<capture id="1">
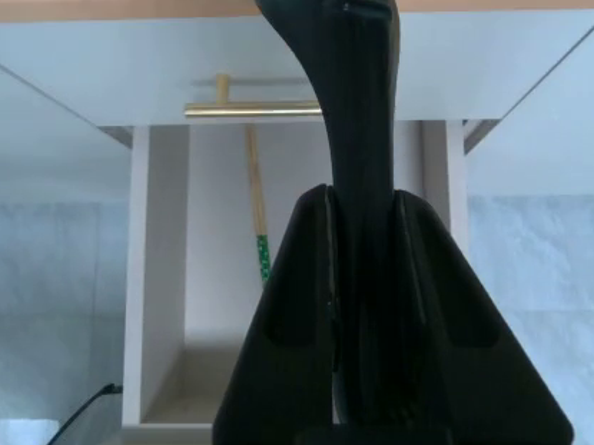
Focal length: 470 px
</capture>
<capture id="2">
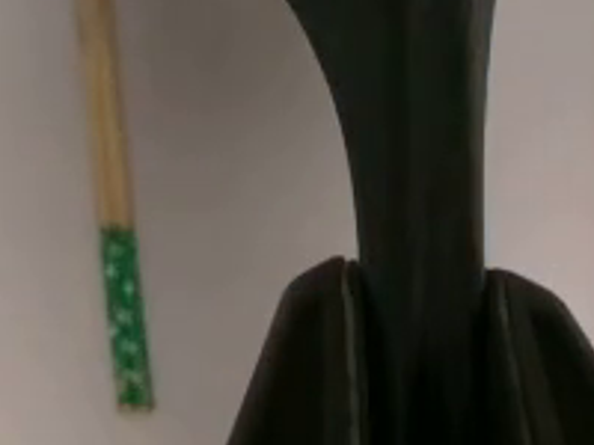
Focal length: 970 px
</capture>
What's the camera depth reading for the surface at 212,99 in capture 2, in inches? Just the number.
15.7
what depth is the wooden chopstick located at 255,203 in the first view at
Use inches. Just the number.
25.0
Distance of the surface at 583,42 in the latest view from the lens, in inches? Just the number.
15.4
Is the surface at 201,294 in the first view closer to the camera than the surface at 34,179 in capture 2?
No
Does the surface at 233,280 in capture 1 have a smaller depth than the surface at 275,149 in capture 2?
No
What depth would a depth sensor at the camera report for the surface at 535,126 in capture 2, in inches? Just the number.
15.3
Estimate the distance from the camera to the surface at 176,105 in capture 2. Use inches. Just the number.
15.8
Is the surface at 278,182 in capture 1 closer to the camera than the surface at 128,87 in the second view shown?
No
